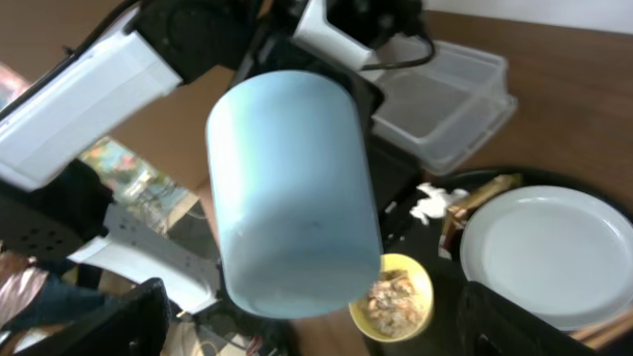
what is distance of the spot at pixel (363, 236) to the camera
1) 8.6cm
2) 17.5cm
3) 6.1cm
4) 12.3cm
4)
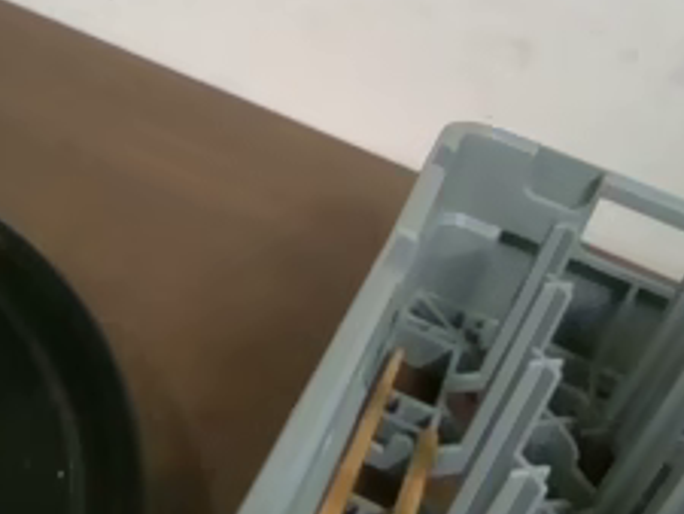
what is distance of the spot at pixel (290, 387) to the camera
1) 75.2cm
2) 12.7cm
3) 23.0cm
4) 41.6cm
4)
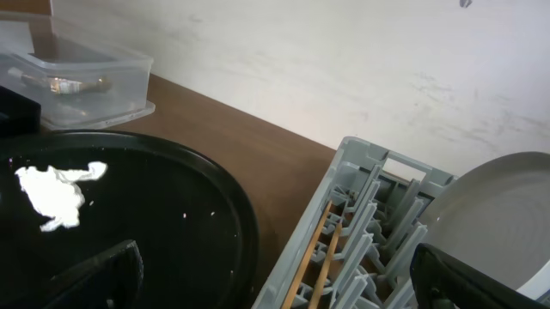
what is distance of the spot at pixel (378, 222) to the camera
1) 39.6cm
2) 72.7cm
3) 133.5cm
1)
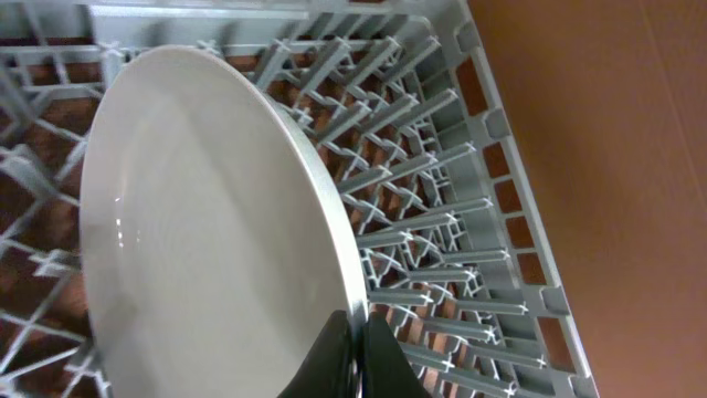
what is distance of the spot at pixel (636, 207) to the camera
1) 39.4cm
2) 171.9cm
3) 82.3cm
1)
